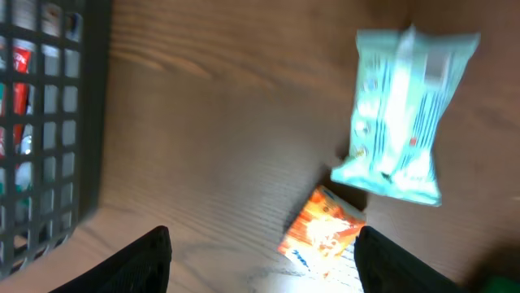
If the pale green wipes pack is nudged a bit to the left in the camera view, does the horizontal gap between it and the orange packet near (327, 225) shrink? yes
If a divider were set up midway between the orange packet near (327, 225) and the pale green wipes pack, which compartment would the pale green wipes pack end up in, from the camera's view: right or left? right
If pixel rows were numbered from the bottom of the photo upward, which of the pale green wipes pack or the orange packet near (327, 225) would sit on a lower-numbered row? the orange packet
